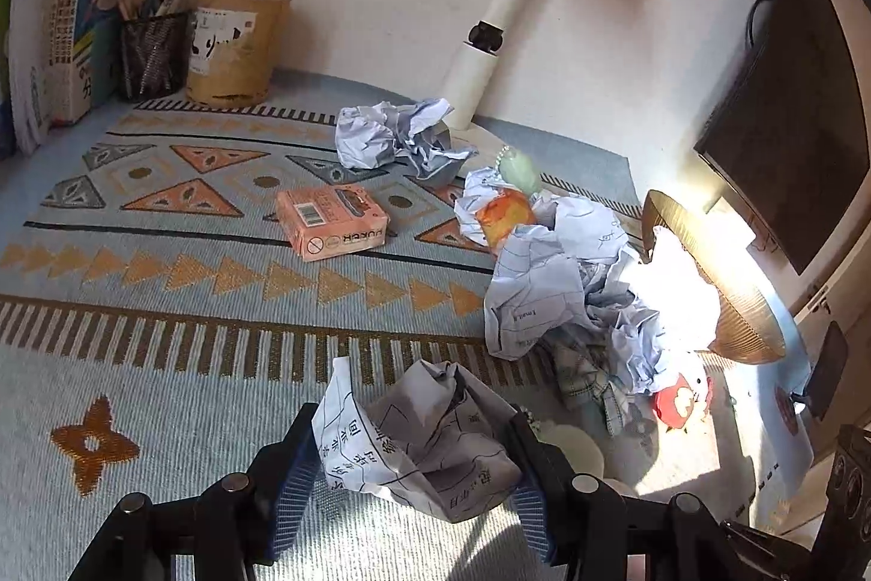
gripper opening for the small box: 61 mm.
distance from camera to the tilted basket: 201 mm.
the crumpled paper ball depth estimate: 256 mm.
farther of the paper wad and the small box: The small box.
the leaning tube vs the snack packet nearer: The snack packet.
